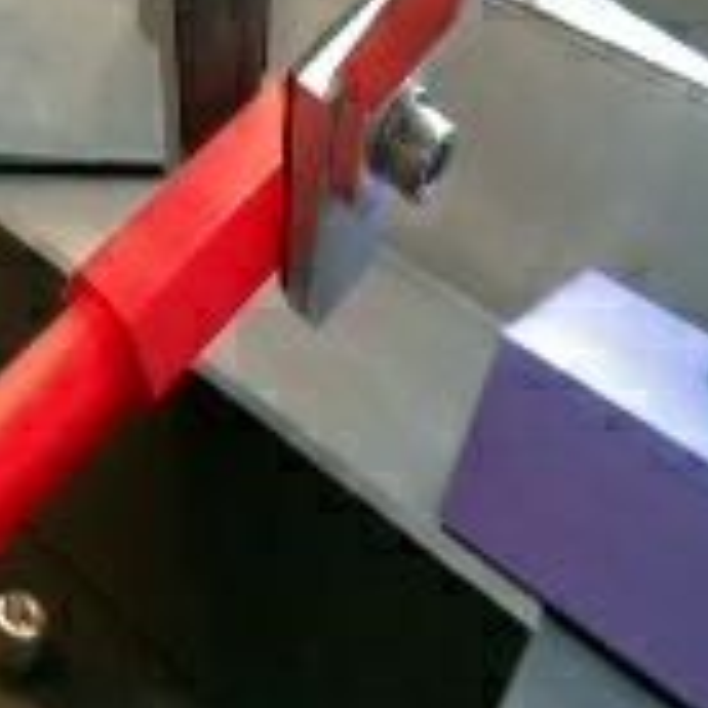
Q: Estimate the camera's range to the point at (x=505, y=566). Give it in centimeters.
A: 25.4 cm
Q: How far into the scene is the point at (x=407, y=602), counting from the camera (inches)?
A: 5.2 in
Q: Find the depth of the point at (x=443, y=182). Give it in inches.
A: 22.0 in
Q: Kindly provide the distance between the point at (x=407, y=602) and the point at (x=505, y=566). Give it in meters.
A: 0.129 m
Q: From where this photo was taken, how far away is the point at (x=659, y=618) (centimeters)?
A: 24.0 cm
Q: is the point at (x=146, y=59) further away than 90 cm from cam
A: no
